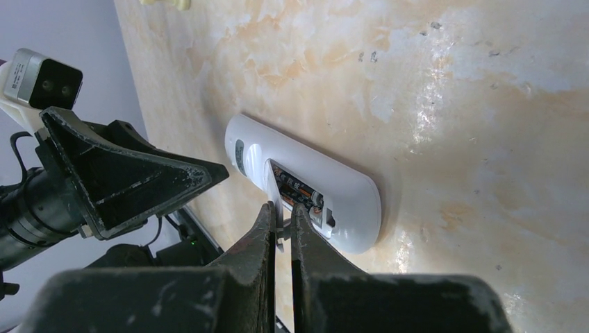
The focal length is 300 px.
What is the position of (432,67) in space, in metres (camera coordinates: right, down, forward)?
(0.050, -0.037, 0.109)

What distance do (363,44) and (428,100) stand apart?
0.04 meters

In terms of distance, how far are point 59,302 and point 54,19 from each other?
0.64m

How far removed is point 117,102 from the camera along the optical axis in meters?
0.58

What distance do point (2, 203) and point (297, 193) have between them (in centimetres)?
24.3

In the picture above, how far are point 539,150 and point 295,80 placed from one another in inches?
4.76

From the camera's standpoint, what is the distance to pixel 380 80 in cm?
12.9

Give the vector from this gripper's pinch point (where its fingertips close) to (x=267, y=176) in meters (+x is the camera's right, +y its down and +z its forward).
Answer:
(-0.013, -0.016, 0.036)

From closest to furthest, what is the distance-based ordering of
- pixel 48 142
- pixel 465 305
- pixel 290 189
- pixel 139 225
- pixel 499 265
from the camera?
pixel 465 305, pixel 499 265, pixel 290 189, pixel 48 142, pixel 139 225

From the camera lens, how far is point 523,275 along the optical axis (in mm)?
105

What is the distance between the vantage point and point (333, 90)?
0.500 feet

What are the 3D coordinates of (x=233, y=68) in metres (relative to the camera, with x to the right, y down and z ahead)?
(-0.047, -0.077, 0.231)

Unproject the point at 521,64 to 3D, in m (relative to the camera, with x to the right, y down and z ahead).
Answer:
(0.067, -0.031, 0.088)

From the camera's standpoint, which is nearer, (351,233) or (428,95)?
(428,95)

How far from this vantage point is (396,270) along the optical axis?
15.4 centimetres

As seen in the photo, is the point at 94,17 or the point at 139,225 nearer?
the point at 139,225

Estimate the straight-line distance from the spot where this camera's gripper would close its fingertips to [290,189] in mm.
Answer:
24

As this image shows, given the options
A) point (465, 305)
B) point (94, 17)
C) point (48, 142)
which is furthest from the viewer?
point (94, 17)

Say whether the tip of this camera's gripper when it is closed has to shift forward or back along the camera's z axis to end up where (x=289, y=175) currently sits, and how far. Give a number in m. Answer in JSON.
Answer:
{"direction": "forward", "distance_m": 0.023}

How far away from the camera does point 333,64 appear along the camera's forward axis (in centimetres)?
14.7

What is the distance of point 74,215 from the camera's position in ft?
0.70

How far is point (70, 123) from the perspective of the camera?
8.31 inches

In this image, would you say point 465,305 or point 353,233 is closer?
point 465,305

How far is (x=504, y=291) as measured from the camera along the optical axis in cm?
11.2

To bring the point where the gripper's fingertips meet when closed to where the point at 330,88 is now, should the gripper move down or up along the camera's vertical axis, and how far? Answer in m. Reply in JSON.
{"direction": "up", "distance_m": 0.061}

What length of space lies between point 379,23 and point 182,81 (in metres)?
0.27
